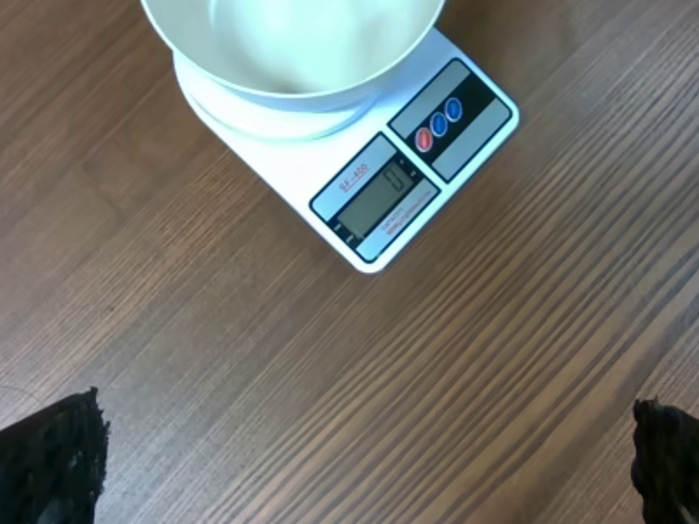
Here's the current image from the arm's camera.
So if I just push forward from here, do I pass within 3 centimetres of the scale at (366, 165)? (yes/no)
No
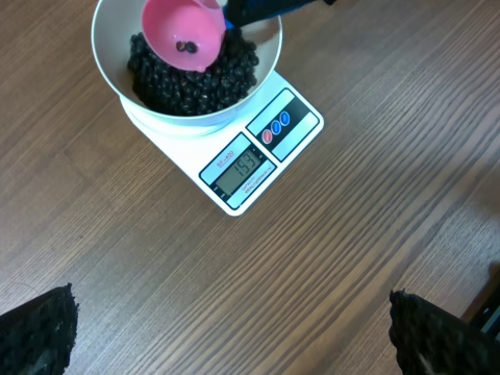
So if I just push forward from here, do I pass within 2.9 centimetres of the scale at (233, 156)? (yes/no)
No
